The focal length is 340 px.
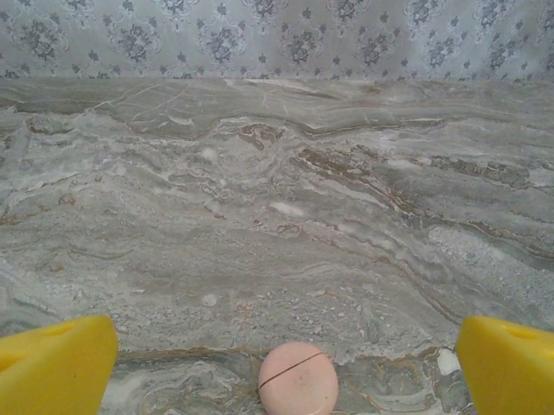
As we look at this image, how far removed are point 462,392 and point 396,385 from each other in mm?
46

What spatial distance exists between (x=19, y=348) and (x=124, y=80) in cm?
45.7

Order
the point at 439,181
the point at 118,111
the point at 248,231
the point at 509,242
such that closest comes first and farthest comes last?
the point at 248,231, the point at 509,242, the point at 439,181, the point at 118,111

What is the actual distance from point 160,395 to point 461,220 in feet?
1.000

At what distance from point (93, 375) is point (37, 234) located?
247 millimetres

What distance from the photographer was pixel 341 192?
348mm

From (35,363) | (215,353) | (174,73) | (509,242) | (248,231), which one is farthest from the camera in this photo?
(174,73)

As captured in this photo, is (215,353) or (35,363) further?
(215,353)

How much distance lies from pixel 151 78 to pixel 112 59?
0.205 ft

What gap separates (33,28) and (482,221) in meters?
0.575

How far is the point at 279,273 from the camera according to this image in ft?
0.906

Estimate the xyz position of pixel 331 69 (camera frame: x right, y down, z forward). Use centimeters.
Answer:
(8.0, -21.7, 53.0)

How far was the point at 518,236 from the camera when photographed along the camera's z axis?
33.1 cm

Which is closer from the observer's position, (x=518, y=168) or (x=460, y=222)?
(x=460, y=222)

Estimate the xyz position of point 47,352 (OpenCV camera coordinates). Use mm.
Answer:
(-48, 30, 69)

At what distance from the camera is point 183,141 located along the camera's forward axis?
37.8cm

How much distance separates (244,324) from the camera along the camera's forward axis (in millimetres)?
245

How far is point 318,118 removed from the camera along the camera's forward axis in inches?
17.12

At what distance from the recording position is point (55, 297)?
24.3cm

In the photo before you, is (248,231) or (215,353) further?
(248,231)

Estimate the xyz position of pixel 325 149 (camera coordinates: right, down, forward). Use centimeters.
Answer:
(5.1, -6.8, 39.5)

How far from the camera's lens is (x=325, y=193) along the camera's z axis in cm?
34.5

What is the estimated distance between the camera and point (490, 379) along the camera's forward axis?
8.1 centimetres
